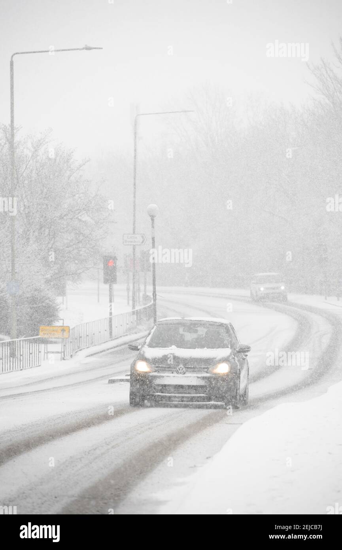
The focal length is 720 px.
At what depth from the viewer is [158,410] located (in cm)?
1161

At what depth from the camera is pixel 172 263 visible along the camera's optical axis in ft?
260

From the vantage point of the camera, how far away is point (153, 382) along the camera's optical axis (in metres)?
11.5

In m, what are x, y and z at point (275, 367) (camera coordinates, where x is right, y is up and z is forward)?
(2.97, -2.63, 20.34)

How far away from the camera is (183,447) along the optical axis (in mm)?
8383

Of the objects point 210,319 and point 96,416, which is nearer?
point 96,416

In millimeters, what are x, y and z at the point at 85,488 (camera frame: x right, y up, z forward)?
(-774, -1929, 6480)

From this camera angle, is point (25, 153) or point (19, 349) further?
point (25, 153)

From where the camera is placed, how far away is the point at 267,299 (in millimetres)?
48562

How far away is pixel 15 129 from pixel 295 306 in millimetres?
21158

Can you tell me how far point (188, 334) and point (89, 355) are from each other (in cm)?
1290

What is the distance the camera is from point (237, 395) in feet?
38.2

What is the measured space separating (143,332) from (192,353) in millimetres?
21246

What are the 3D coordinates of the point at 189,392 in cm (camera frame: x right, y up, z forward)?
(29, -189, 1151)

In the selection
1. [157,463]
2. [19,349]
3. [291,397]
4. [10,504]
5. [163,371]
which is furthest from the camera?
[19,349]

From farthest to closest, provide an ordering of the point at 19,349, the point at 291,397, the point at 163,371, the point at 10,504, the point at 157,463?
the point at 19,349 → the point at 291,397 → the point at 163,371 → the point at 157,463 → the point at 10,504

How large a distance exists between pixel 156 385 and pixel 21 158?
24397mm

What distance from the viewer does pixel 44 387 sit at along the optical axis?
17016mm

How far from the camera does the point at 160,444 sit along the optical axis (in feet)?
28.0

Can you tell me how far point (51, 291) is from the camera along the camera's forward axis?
32.8m

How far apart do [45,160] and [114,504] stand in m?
31.0

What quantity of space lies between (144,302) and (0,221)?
18199mm

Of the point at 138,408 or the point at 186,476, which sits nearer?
the point at 186,476
